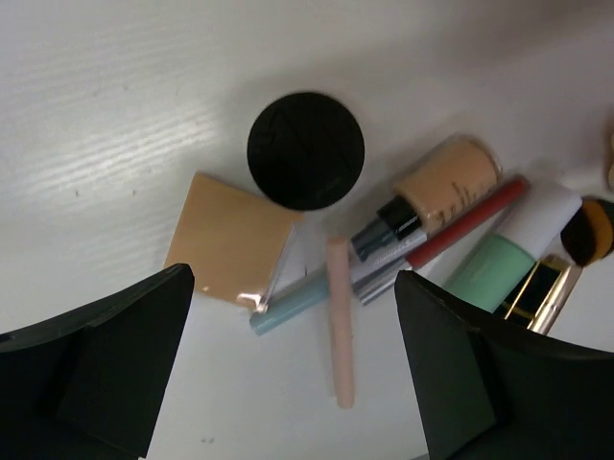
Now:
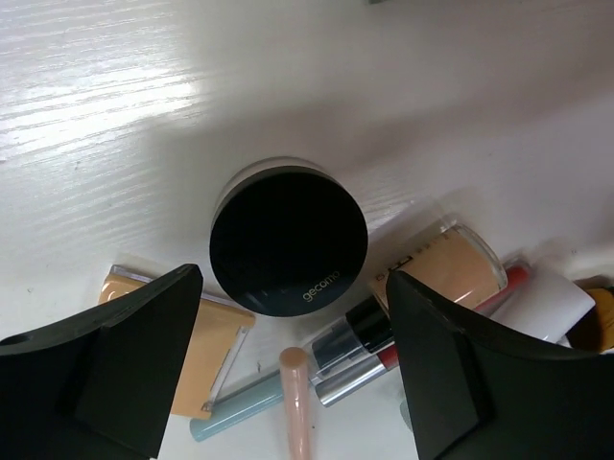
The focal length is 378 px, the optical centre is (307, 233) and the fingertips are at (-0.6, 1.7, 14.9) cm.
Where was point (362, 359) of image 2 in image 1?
[394, 255]
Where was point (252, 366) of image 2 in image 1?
[301, 267]
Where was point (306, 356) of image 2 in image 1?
[347, 243]
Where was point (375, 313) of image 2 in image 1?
[404, 207]
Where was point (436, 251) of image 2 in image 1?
[449, 159]
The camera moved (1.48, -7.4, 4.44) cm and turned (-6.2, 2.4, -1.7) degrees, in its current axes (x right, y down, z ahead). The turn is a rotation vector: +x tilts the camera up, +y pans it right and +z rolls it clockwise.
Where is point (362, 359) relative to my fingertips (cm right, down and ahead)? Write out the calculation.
Match in image 1: (394, 255)
Lens distortion: small
With the camera's turn undone = (394, 255) rotated by (6.2, -2.4, 1.7) degrees = (377, 216)
Parallax in y = 216 - 359 = -143 px
Pixels from centre = 216 - 233 = -17 px
Depth = (focal length * move down - pixels from centre * move ahead) / parallax = (378 * (-7.4) - (-17) * 4.44) / (-143) = (-2797.2 - (-75.48)) / (-143) = -2721.72 / (-143) = 19.0 cm
Right of the camera = (x - centre x) * depth / focal length = (362 - 307) * 19.0 / 378 = 2.8 cm
Down from the camera = (y - centre y) * depth / focal length = (359 - 233) * 19.0 / 378 = 6.3 cm
Offset = (right, down, depth) - fingertips = (2.8, 6.3, 19.0) - (-0.6, 1.7, 14.9) = (3.4, 4.6, 4.1) cm
Would the fingertips close on that exact spot? no
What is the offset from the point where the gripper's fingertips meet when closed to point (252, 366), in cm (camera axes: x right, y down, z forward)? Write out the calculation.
Match in image 1: (301, 267)
Lens distortion: small
With the camera's turn undone = (301, 267) rotated by (6.2, -2.4, 1.7) degrees = (285, 226)
Parallax in y = 226 - 366 = -140 px
Pixels from centre = 226 - 233 = -7 px
Depth = (focal length * move down - pixels from centre * move ahead) / parallax = (378 * (-7.4) - (-7) * 4.44) / (-140) = (-2797.2 - (-31.08)) / (-140) = -2766.12 / (-140) = 19.8 cm
Right of the camera = (x - centre x) * depth / focal length = (252 - 307) * 19.8 / 378 = -2.9 cm
Down from the camera = (y - centre y) * depth / focal length = (366 - 233) * 19.8 / 378 = 7.0 cm
Offset = (right, down, depth) - fingertips = (-2.9, 7.0, 19.8) - (-0.6, 1.7, 14.9) = (-2.3, 5.3, 4.9) cm
Would the fingertips close on that exact spot? no
